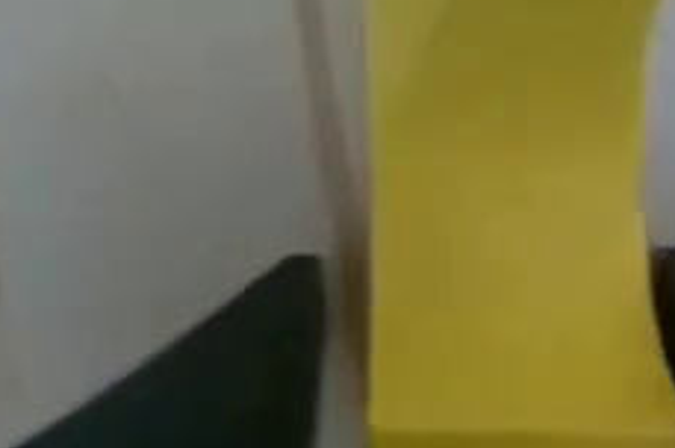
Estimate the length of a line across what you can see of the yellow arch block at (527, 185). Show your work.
Actual span ≈ 2.5 cm
Edges: (374, 186), (639, 185)
Span in pixels = √((639 - 374)² + (186 - 185)²) = 265 px
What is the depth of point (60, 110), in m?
0.110
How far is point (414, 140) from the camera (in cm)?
9.0
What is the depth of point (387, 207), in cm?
9.0
